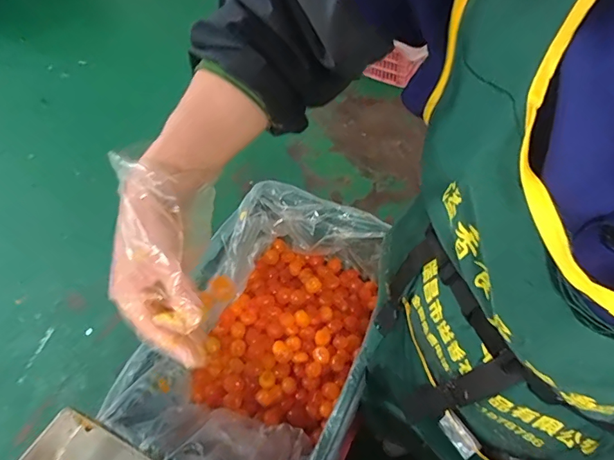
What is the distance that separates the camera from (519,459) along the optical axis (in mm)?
404

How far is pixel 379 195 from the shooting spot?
1.755 m

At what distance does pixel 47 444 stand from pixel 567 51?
544mm

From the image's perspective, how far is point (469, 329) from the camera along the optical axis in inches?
14.37

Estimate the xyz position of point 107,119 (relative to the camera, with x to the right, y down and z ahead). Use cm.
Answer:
(-102.9, -56.5, 241.3)

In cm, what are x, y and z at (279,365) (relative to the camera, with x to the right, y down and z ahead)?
(-4.6, 23.9, 77.2)

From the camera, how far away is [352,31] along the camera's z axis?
357 millimetres

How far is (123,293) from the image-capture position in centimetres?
36.2

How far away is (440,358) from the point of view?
0.406 meters

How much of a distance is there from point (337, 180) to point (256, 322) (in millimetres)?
1117

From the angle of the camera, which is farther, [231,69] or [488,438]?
[488,438]

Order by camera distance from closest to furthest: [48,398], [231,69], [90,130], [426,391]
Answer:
1. [231,69]
2. [426,391]
3. [48,398]
4. [90,130]

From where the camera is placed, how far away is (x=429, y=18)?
269 mm

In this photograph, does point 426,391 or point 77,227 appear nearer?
point 426,391

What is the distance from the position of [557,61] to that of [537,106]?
0.060ft

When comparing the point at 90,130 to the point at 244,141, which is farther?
the point at 90,130

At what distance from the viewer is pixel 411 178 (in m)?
1.755

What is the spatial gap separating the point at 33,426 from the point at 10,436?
0.065 metres

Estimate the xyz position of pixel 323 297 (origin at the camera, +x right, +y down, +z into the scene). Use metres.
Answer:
(0.033, 0.131, 0.849)

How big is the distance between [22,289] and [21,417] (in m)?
0.528

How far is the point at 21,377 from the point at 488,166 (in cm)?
159.8

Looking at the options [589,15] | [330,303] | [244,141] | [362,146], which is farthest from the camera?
[362,146]

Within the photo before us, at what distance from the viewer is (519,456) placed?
0.403 meters
